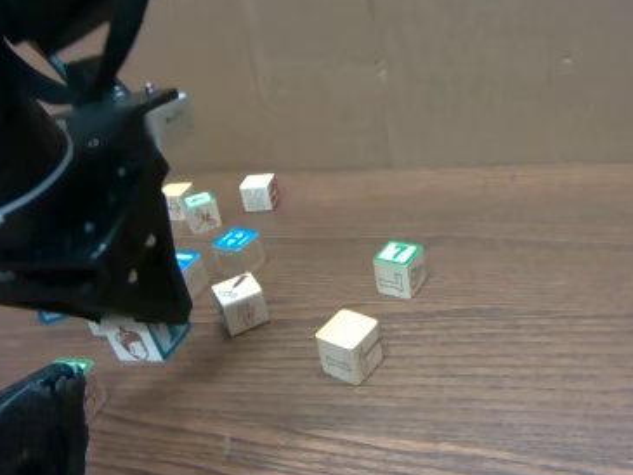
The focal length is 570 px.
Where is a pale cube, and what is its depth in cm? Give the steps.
Pixel: (347, 338)
Endpoints: (326, 370), (376, 320)
Apparent size = √((376 − 326)² + (370 − 320)²) = 71 px
Real size ≈ 4.6 cm
Distance = focal length × real size / apparent size = 570 × 4.6 / 71 = 36.9 cm
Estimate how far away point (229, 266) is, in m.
0.474
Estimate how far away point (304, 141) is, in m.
0.671
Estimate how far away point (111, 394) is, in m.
0.369
